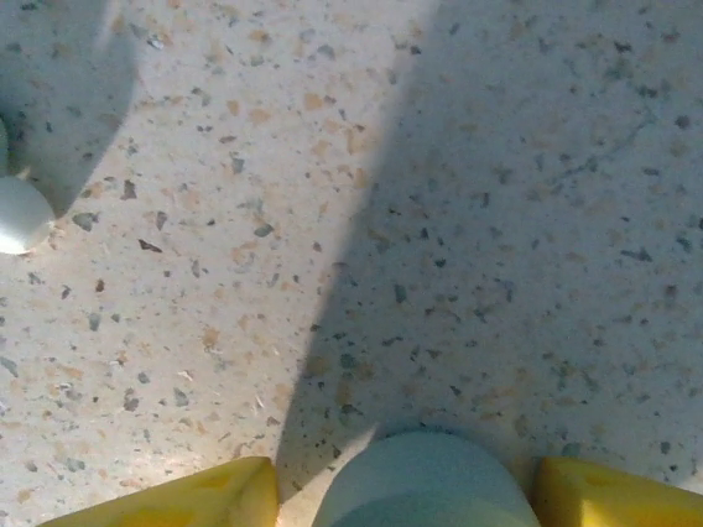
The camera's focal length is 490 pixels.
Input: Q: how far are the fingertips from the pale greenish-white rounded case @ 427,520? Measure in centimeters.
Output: 2.5 centimetres, roughly.
